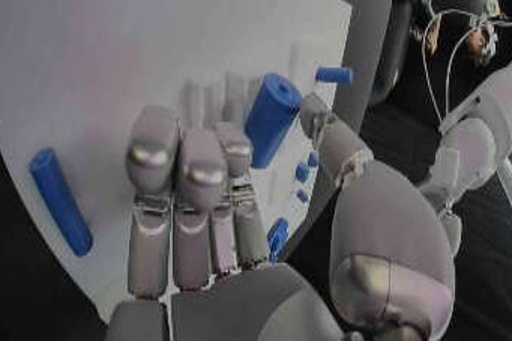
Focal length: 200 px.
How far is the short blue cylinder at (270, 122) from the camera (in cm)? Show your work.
Real size ≈ 3.3 cm
Edges: (250, 114), (287, 130)
Size in the image = sqrt((287 - 250)^2 + (130 - 114)^2) = 40 px
Distance = focal length * real size / size in the image = 200 * 3.3 / 40 = 16.5 cm
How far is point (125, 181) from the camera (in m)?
0.113
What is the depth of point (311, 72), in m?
0.255
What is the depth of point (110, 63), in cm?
8.4
